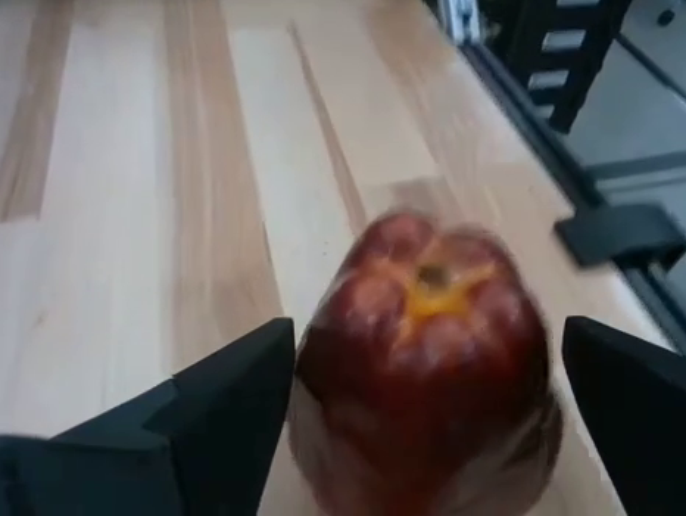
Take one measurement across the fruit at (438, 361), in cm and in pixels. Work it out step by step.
Physical size ≈ 5.3 cm
Endpoints: (298, 361), (549, 361)
Size in the image = 549 − 298 = 251 px
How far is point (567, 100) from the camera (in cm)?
53.3
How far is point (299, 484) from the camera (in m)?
0.145
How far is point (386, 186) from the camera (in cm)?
22.9
